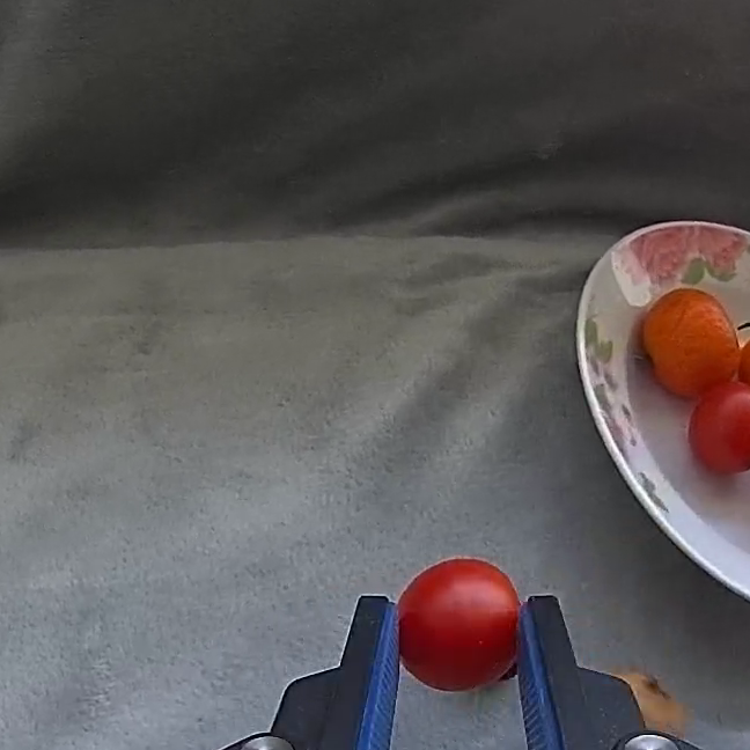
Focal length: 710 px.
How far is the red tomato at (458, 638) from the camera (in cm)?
13.2
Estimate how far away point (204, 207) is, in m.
0.280
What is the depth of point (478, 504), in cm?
22.9
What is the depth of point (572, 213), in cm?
32.3
